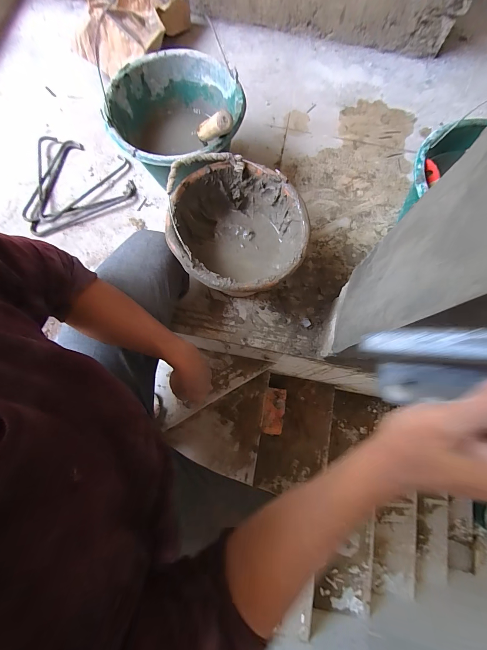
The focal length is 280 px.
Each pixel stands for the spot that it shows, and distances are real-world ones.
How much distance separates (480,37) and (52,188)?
4.381ft

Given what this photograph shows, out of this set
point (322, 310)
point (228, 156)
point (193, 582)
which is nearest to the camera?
point (193, 582)

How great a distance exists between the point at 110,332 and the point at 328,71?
3.100 feet

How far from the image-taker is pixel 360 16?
771mm

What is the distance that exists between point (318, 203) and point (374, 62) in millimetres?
510

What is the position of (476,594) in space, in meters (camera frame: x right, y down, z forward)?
(1.082, 1.250, 1.274)

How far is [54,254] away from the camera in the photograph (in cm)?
35.3

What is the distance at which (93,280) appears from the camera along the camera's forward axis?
1.332 feet

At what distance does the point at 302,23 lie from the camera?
31.17 inches

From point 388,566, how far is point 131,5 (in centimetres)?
212.7

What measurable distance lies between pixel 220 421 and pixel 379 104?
3.371 ft

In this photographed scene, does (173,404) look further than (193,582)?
Yes

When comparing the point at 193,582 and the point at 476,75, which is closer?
the point at 193,582

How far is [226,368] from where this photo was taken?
0.755 meters

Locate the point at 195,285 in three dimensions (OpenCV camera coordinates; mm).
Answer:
(-110, -89, 645)

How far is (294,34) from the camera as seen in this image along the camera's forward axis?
2.657 feet

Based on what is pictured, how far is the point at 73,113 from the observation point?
742mm

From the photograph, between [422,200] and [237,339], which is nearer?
[422,200]

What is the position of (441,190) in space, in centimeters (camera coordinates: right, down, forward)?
(19.2, -13.1, 27.2)

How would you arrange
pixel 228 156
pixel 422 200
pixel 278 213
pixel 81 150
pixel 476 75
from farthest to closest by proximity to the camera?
1. pixel 476 75
2. pixel 81 150
3. pixel 278 213
4. pixel 228 156
5. pixel 422 200

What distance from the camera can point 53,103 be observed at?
73.8 centimetres

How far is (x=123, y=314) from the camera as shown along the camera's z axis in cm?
41.6

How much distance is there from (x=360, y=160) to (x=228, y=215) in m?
0.416
